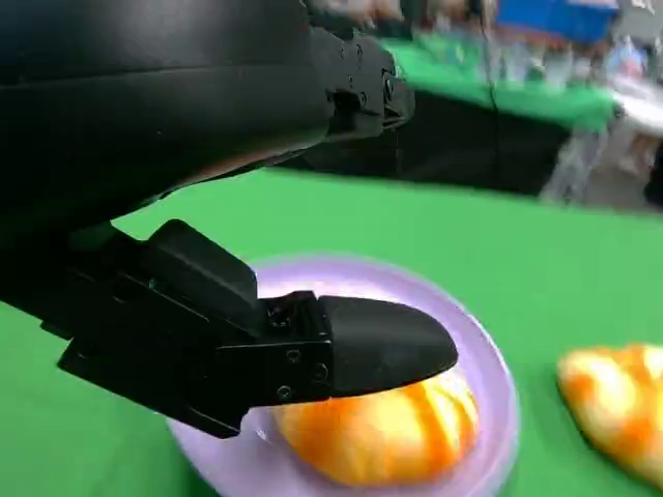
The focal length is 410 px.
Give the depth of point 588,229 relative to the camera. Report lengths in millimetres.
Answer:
about 493mm
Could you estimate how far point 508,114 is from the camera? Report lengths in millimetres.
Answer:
about 877mm
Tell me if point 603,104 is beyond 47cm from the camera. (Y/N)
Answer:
Y
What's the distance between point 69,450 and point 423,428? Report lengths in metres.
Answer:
about 0.167m
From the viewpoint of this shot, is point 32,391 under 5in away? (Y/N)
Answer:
N
